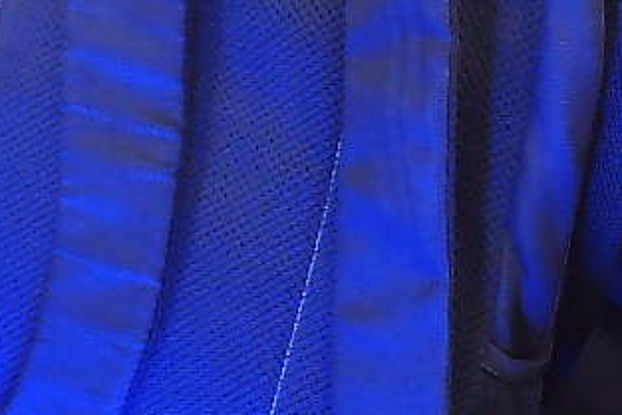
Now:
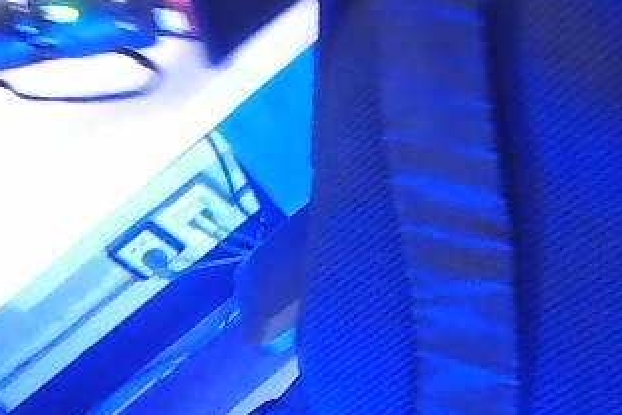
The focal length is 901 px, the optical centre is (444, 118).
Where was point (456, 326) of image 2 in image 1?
[103, 222]
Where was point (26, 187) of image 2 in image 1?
out of view
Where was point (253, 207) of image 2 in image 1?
out of view
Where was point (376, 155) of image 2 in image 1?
[55, 39]
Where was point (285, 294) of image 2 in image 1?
out of view
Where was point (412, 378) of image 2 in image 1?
[42, 288]
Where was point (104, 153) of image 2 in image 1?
out of view
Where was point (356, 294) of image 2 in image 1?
out of view
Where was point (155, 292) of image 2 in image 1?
out of view
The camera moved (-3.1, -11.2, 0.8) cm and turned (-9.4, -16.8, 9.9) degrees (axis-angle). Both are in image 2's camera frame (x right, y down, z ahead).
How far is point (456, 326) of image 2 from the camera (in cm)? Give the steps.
Match in image 1: (103, 222)
Lens distortion: small
With the camera's turn undone = (103, 222) rotated by (9.4, 16.8, -9.9) degrees = (392, 103)
Shift in y = 103 - 326 = -223 px
Pixels from centre = 103 - 118 = -15 px
Depth = (focal length × move down - pixels from centre × move ahead) / shift = (901 × (-11.2) - (-15) × 0.8) / (-223) = (-10091.2 - (-12)) / (-223) = -10079.2 / (-223) = 45.2 cm
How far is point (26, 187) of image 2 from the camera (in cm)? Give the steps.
Match in image 1: out of view, so can't triangulate
Estimated depth ≈ 57.8 cm
